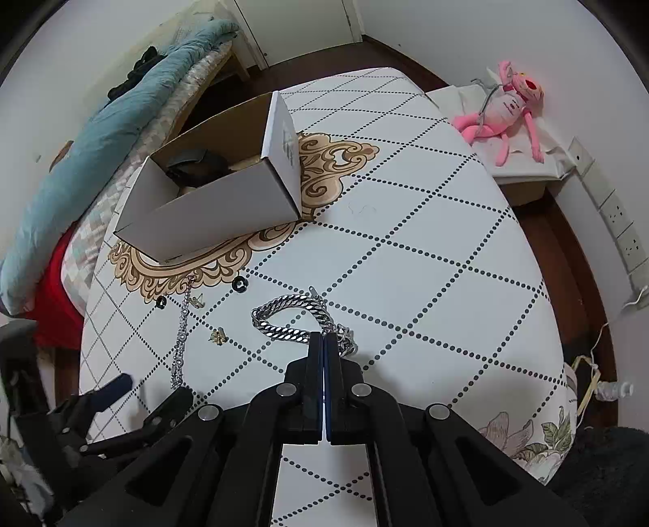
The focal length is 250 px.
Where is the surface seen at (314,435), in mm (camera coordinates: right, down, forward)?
(-3, 50, 67)

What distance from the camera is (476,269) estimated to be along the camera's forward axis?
0.15m

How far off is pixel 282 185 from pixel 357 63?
1.74 meters

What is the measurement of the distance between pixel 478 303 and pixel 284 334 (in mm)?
136

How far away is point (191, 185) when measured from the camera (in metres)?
0.25

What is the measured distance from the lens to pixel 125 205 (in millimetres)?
193

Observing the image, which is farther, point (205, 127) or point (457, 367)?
point (205, 127)

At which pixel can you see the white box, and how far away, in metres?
(215, 211), 0.181 metres

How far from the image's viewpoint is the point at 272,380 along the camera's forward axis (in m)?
0.16

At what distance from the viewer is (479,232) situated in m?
0.16

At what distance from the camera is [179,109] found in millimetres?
614

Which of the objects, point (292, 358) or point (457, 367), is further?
point (292, 358)

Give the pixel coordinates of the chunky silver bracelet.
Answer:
[284, 320]

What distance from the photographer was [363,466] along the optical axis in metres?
0.12

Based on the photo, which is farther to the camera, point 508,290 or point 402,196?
point 402,196

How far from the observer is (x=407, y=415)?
6.9 centimetres

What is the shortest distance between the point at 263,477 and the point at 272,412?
0.082 feet

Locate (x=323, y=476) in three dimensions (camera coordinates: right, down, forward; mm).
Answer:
(1, 132, 126)

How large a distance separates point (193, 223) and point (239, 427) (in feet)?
0.58
